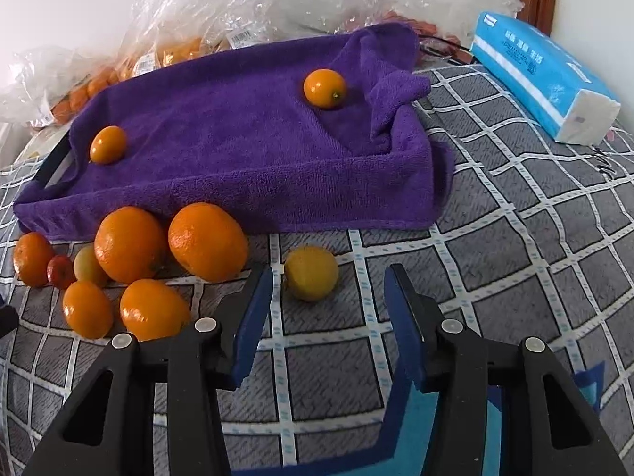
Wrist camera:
How wide is the dull yellow-green small fruit at pixel (310,265) where the fingers would close on it? A rough figure will do. Answer: 2 centimetres
Of the blue tissue pack at pixel (569,101) and the dull yellow-green small fruit at pixel (310,265), which has the smaller depth? Answer: The dull yellow-green small fruit
How much distance separates the camera from the purple towel at pixel (226,129)? A rough figure will do. Answer: 22 centimetres
